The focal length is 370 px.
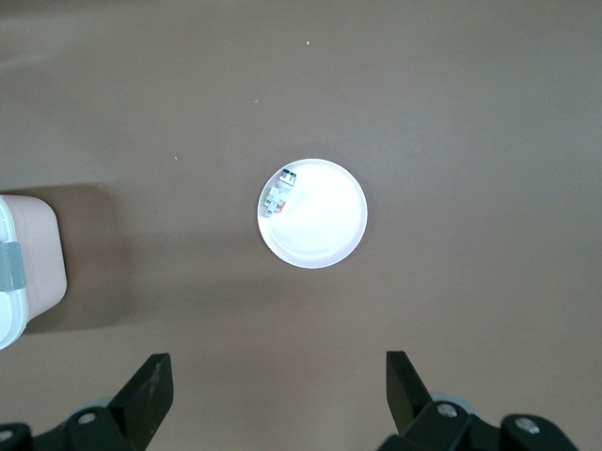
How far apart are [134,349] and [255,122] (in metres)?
0.461

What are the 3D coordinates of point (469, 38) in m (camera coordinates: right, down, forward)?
(0.276, -0.313, 0.597)

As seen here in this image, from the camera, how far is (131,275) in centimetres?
64.2

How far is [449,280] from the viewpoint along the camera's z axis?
0.636 m

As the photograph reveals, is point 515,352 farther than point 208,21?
Yes

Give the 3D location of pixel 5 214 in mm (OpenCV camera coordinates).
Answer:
(-402, -17, 486)

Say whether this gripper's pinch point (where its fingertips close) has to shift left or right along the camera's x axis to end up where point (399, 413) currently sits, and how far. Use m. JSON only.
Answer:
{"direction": "right", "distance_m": 0.045}

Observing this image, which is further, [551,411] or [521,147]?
[551,411]

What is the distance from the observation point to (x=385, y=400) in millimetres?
659

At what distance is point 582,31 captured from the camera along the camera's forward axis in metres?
0.594

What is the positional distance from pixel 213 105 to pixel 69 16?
0.921ft

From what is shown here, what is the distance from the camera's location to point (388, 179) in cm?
62.1

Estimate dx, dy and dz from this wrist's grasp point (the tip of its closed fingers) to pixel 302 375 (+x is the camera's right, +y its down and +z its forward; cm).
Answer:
(0.9, 20.9, 49.2)

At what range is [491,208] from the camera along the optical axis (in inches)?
24.52

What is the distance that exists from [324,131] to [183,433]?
23.87 inches

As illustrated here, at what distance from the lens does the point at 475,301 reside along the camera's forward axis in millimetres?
639

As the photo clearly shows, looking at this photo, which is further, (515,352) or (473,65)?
(515,352)

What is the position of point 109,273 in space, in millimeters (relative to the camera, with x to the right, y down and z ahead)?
(-344, 83, 642)

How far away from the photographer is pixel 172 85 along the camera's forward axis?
61.0 centimetres

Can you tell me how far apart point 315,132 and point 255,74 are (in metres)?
0.139

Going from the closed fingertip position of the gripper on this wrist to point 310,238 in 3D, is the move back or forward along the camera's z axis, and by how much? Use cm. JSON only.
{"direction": "forward", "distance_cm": 46.5}

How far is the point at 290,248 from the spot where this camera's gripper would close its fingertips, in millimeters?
467

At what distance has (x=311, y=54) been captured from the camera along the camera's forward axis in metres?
0.602

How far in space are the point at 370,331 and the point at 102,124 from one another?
0.587 meters

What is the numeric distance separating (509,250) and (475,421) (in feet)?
2.004
